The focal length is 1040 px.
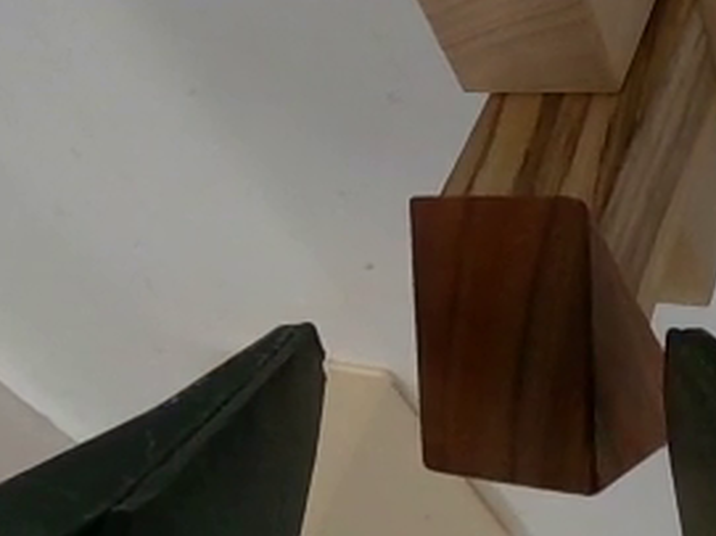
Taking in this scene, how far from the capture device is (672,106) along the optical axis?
0.547 ft

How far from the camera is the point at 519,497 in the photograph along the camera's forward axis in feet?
1.525

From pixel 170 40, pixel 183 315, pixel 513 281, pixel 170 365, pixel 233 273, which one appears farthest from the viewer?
pixel 170 365

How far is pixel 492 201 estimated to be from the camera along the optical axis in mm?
146

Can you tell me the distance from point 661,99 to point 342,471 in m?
0.251

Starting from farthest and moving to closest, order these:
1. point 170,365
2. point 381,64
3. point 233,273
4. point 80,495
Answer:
point 170,365 → point 233,273 → point 381,64 → point 80,495

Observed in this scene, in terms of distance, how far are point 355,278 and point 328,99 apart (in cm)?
9.1

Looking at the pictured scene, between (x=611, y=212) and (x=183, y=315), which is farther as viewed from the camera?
(x=183, y=315)

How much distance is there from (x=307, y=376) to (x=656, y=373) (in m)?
0.055

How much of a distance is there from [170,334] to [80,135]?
0.448 feet

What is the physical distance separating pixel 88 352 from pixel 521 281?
1.356 feet

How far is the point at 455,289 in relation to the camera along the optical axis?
152 millimetres

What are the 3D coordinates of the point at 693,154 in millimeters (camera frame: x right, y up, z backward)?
(60, 20, -179)

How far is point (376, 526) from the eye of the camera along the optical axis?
16.00 inches

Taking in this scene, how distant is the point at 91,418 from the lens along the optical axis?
630 millimetres

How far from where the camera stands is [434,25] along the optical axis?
0.168 m

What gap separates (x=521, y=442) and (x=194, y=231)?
0.240m

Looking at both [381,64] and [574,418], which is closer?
[574,418]

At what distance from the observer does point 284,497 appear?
0.134 meters

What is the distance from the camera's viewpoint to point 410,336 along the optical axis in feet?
1.219

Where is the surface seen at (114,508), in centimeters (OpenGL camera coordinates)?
(-1.9, -1.9, -8.7)

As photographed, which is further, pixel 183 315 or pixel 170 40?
pixel 183 315

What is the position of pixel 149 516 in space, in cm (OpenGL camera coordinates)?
(-1.7, -2.0, -8.9)
